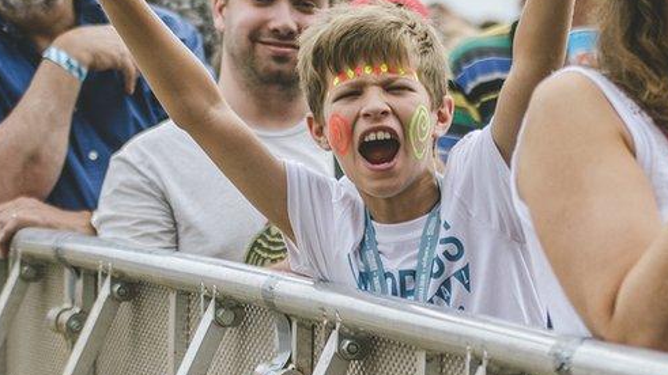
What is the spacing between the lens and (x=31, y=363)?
10066 millimetres

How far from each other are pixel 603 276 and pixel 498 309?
196 cm

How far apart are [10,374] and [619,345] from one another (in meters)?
5.39

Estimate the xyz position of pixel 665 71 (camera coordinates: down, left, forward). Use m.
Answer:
(-0.20, -0.56, 6.07)

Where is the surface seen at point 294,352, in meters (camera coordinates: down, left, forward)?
(0.33, 0.08, 7.28)

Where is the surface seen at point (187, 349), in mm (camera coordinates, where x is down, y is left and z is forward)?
(370, 335, 8259)

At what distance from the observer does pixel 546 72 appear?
734 centimetres

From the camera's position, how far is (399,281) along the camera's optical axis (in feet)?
24.7

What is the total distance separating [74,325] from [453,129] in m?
1.92

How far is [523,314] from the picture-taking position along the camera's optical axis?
7.47 meters

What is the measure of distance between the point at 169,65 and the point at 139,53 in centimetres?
9

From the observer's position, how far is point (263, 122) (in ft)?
32.9

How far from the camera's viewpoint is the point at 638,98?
19.4ft

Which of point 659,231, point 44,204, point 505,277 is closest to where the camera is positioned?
point 659,231

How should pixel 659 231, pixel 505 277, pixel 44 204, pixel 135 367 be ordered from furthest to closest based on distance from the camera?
1. pixel 44 204
2. pixel 135 367
3. pixel 505 277
4. pixel 659 231

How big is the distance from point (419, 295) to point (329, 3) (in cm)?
322

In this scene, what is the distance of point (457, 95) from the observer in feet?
36.1

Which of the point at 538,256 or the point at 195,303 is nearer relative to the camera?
the point at 538,256

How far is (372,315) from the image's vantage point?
6.50 m

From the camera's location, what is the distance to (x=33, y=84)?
36.2 ft

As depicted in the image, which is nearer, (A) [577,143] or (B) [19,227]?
(A) [577,143]

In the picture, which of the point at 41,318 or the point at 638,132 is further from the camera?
the point at 41,318

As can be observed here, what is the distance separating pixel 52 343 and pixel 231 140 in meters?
1.97
